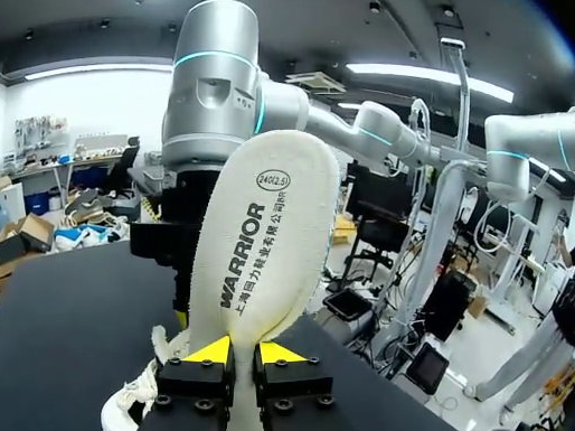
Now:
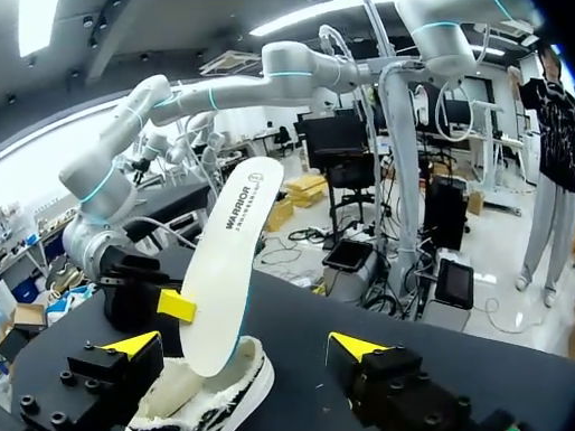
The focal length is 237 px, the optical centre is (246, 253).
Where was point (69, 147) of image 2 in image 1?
[137, 91]
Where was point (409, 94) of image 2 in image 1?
[463, 191]
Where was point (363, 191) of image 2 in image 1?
[383, 253]
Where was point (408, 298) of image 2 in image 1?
[382, 364]
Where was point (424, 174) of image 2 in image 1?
[445, 261]
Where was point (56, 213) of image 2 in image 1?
[97, 146]
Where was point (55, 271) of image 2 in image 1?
[81, 201]
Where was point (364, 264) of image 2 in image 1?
[357, 318]
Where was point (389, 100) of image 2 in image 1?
[444, 188]
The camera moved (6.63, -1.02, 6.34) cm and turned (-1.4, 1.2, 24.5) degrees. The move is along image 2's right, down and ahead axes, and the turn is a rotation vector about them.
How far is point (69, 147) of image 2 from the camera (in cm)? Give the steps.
In image 1: (137, 91)
Lens distortion: too large to triangulate
Depth by eye ≈ 336.4 cm
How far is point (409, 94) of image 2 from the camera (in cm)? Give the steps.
In image 1: (463, 191)
Lens distortion: too large to triangulate
Depth by eye ≈ 59.4 cm
